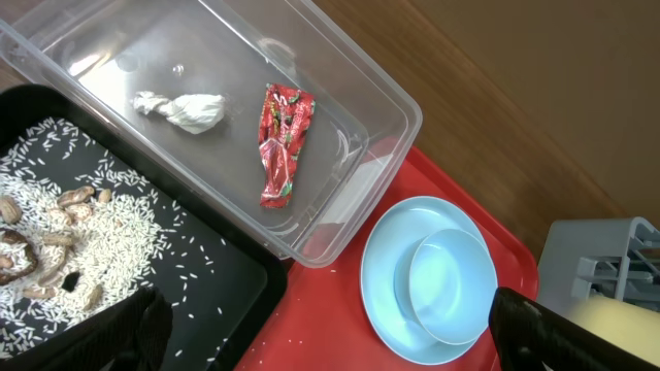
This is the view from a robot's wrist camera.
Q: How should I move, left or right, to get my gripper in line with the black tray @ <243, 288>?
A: left
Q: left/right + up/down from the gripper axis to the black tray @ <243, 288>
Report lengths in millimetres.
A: 82mm left, then 155mm down
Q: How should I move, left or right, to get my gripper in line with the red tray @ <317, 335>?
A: left
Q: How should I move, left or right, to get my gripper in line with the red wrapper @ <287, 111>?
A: left
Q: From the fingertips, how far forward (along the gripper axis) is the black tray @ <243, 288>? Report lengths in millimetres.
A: 173mm
